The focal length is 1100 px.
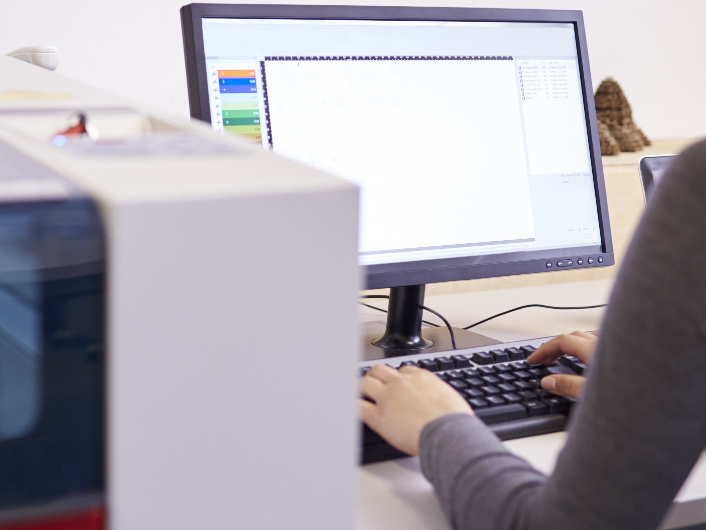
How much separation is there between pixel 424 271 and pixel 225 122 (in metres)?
0.26

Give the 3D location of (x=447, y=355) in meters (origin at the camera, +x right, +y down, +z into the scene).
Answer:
(0.09, 0.09, 1.08)

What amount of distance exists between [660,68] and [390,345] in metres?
1.52

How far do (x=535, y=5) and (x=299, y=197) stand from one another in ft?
6.33

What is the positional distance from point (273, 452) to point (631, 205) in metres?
1.35

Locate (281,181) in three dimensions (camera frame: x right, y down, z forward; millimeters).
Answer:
(-36, -42, 555)

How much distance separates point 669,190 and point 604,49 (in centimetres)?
189

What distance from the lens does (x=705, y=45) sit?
2590 millimetres

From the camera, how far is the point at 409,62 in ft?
3.88

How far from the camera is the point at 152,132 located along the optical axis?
696 millimetres

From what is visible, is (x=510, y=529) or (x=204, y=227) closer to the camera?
(x=204, y=227)

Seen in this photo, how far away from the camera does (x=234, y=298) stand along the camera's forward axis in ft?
1.79

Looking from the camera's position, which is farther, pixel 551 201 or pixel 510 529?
pixel 551 201

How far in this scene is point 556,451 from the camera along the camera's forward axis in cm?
95

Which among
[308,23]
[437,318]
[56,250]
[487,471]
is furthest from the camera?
[437,318]

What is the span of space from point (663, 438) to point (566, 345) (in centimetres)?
44

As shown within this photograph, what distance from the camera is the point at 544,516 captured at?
694 mm

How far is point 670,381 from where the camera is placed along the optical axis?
0.64 meters

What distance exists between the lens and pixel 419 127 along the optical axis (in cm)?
118

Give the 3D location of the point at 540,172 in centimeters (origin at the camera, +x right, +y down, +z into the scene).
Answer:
(21, -11, 126)

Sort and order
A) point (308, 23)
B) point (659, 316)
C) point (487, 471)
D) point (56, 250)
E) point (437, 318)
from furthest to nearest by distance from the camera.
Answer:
point (437, 318) > point (308, 23) > point (487, 471) > point (659, 316) > point (56, 250)

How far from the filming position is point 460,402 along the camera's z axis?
886 millimetres

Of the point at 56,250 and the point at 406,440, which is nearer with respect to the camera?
the point at 56,250
